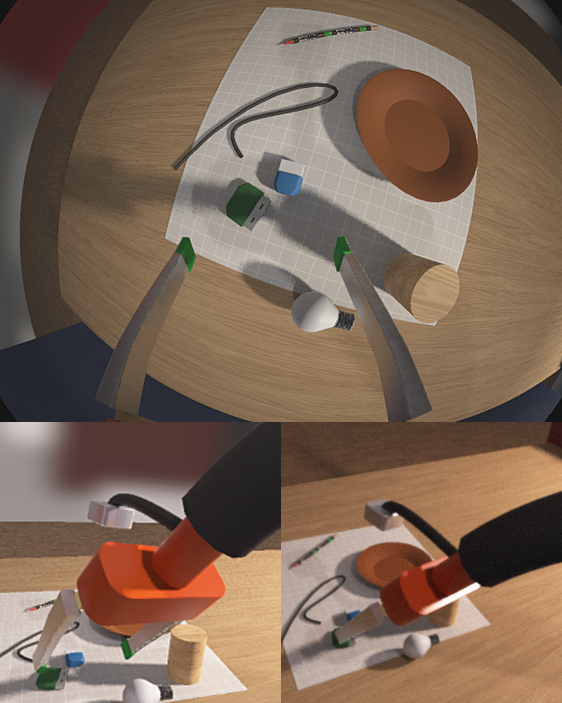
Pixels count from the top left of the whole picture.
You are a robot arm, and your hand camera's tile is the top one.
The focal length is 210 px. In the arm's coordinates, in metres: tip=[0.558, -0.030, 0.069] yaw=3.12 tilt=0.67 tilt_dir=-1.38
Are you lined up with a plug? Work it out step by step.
Plug: at (247, 206)
Going straight down, the gripper lands at: (273, 242)
Gap right in the image ≈ -0.024 m
Gap up in the image ≈ 0.034 m
Image right, in the arm's axes = (cos(yaw), sin(yaw)) = (cos(3.12), sin(3.12)) = (-1.000, 0.022)
Image up, in the arm's axes = (-sin(yaw), cos(yaw)) = (-0.022, -1.000)
Move = gap right × image right + gap up × image up = -0.024 × (-1.000, 0.022) + 0.034 × (-0.022, -1.000) = (0.023, -0.035) m
New position = tip + move = (0.558, -0.030) + (0.023, -0.035) = (0.581, -0.065) m
Distance to move = √(0.023² + (-0.035)²) = 0.042 m
Lined up (within 0.02 m)? 0.042 ≥ 0.02, so no
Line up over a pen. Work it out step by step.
Pen: at (331, 33)
Going straight down, the gripper lands at: (273, 242)
Gap right in the image ≈ 0.074 m
Gap up in the image ≈ 0.253 m
Image right, in the arm's axes = (cos(yaw), sin(yaw)) = (cos(3.12), sin(3.12)) = (-1.000, 0.022)
Image up, in the arm's axes = (-sin(yaw), cos(yaw)) = (-0.022, -1.000)
Move = gap right × image right + gap up × image up = 0.074 × (-1.000, 0.022) + 0.253 × (-0.022, -1.000) = (-0.080, -0.251) m
New position = tip + move = (0.558, -0.030) + (-0.080, -0.251) = (0.478, -0.281) m
Distance to move = √((-0.080)² + (-0.251)²) = 0.263 m
Lined up before moving (within 0.02 m)? 0.263 ≥ 0.02, so no
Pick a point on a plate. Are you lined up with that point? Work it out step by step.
Plate: at (417, 135)
Going straight down, the gripper lands at: (273, 242)
Gap right in the image ≈ 0.152 m
Gap up in the image ≈ 0.107 m
Image right, in the arm's axes = (cos(yaw), sin(yaw)) = (cos(3.12), sin(3.12)) = (-1.000, 0.022)
Image up, in the arm's axes = (-sin(yaw), cos(yaw)) = (-0.022, -1.000)
Move = gap right × image right + gap up × image up = 0.152 × (-1.000, 0.022) + 0.107 × (-0.022, -1.000) = (-0.154, -0.104) m
New position = tip + move = (0.558, -0.030) + (-0.154, -0.104) = (0.404, -0.134) m
Distance to move = √((-0.154)² + (-0.104)²) = 0.186 m
Lined up (within 0.02 m)? 0.186 ≥ 0.02, so no
